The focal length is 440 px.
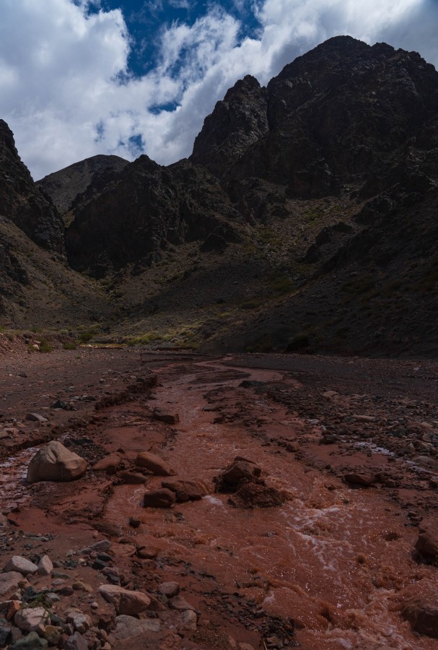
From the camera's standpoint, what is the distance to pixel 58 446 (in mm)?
8289

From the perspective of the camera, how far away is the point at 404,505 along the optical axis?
7.04 metres

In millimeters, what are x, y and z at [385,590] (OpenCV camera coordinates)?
(2003, 3186, 5238)

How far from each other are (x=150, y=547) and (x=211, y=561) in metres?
0.82

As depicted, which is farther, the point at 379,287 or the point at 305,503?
the point at 379,287

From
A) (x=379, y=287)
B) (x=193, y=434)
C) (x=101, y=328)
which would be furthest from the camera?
(x=101, y=328)

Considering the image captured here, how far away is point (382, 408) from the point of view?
12.9 metres

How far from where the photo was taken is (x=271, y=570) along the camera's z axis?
5.56 m

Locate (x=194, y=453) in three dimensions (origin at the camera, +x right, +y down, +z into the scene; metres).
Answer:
(-0.57, 2.99, 10.12)

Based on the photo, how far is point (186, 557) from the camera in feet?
18.6

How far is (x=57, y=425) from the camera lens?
10.6 meters

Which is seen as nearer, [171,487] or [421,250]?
[171,487]

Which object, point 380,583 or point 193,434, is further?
point 193,434

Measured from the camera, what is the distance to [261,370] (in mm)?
26531

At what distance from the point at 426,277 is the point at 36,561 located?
3774 centimetres

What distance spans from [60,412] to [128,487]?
15.2ft

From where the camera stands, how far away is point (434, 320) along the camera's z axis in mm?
29547

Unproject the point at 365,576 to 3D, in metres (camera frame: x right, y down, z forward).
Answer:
(1.84, 3.16, 5.48)

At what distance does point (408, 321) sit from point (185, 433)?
24436 mm

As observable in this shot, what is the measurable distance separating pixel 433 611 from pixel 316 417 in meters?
8.21

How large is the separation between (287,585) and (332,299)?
40.7 metres

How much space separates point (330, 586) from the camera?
535 cm

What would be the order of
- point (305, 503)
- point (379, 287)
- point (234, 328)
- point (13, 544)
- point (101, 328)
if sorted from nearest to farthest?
point (13, 544) < point (305, 503) < point (379, 287) < point (234, 328) < point (101, 328)
